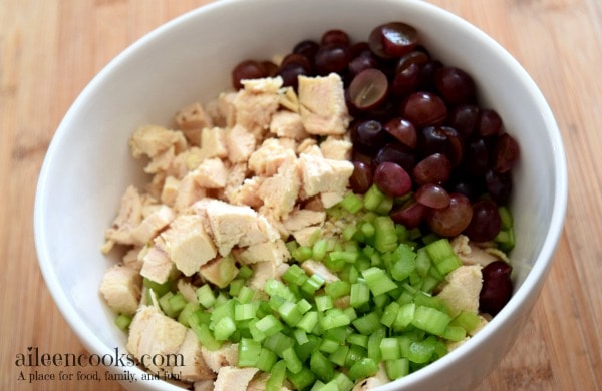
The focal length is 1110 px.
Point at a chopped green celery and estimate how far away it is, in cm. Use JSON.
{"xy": [378, 281], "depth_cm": 45.1}
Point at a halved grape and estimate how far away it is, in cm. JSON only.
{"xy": [495, 287], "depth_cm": 44.7}
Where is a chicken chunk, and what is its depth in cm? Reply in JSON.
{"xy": [155, 337], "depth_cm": 45.2}
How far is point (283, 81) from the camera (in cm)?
51.1
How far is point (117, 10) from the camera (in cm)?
59.7
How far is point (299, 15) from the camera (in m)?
0.514
